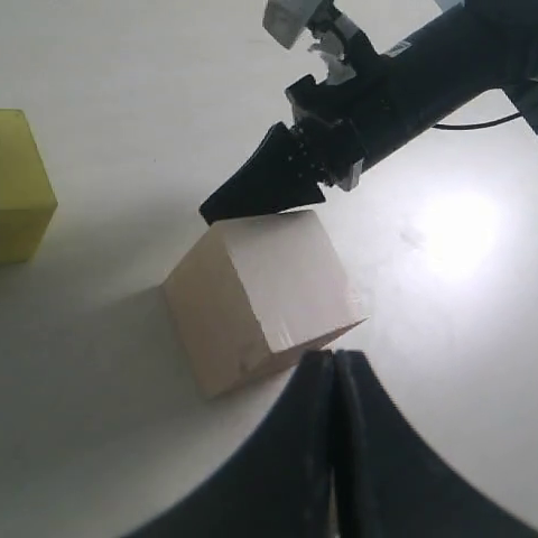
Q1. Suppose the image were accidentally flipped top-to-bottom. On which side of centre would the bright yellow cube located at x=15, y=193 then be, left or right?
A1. Left.

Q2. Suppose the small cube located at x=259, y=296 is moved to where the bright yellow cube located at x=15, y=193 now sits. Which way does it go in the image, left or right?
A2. Left.

